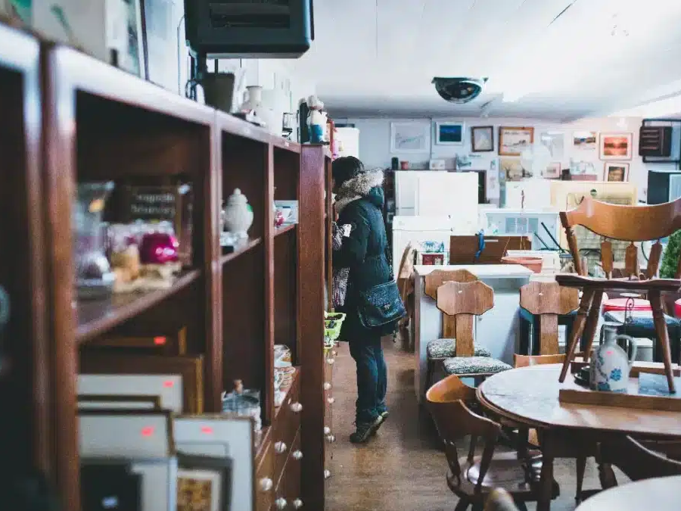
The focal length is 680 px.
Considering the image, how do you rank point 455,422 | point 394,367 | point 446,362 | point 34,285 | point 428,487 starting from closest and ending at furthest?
point 34,285
point 455,422
point 428,487
point 446,362
point 394,367

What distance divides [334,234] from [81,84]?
133 inches

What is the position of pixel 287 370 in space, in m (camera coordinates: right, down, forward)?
(-0.21, 0.47, 2.80)

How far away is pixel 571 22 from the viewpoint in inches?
189

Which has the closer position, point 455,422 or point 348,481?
point 455,422

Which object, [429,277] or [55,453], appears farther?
[429,277]

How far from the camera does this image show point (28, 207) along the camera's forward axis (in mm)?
723

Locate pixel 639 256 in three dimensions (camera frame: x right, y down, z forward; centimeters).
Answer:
(438, 1, 985)

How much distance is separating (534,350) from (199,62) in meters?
3.36

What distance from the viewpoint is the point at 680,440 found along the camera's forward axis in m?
2.39

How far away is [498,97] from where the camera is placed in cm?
874

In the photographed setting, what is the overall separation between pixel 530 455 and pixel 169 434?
7.70 feet

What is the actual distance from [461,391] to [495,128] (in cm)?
889

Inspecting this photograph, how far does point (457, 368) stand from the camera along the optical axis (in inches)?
170

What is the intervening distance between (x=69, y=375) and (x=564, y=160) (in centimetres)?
1153

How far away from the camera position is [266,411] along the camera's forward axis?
2.18m

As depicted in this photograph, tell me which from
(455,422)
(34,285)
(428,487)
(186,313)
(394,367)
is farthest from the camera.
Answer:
(394,367)

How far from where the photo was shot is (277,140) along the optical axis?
2278 millimetres

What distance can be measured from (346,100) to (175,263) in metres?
7.93

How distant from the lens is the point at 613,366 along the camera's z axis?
8.86ft

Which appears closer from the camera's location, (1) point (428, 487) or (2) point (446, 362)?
(1) point (428, 487)

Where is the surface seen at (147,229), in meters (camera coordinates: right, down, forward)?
(-0.37, -0.05, 1.34)

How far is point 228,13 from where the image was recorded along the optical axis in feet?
7.65
